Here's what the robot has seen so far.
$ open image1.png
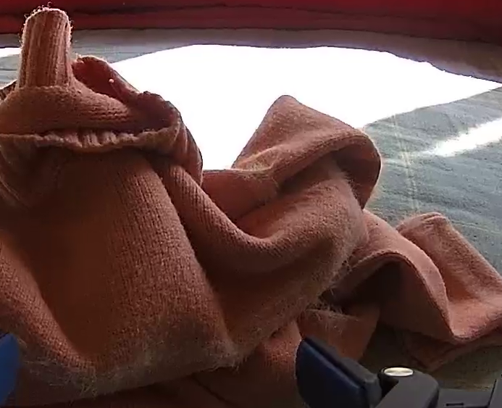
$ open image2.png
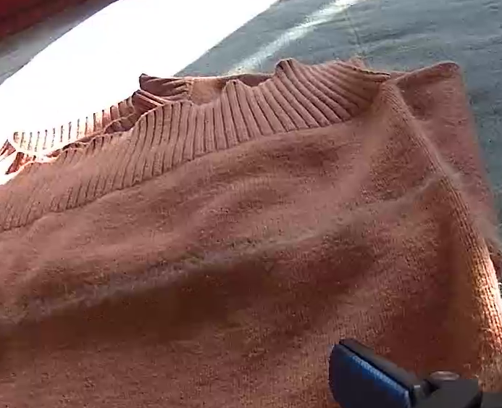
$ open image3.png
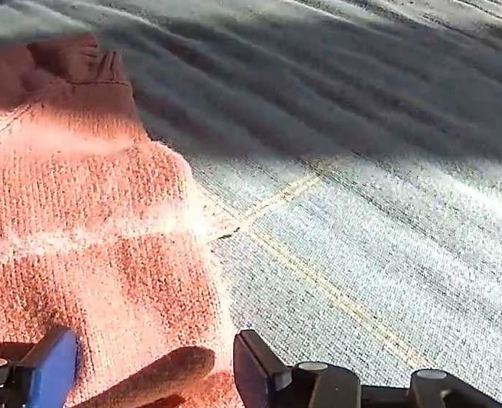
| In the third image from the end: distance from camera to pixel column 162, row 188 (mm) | 197 |
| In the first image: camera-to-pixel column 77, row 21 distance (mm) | 875 |
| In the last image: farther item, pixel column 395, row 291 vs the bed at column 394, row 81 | bed at column 394, row 81 |
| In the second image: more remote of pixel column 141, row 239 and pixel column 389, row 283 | pixel column 141, row 239 |
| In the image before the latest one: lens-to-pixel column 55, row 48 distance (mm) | 673 |
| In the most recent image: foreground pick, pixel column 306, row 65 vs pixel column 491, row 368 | pixel column 491, row 368 |
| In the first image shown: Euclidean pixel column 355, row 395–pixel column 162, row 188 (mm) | 114 |
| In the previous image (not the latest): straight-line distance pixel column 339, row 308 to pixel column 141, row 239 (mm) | 109 |
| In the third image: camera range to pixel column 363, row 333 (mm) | 212 |
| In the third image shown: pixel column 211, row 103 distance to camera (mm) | 341 |
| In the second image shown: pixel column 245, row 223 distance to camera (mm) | 241 |
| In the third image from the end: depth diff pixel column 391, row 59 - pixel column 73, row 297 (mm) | 550 |
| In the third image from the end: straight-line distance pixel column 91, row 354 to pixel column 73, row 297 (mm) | 20 |
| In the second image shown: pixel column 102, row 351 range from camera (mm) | 219 |
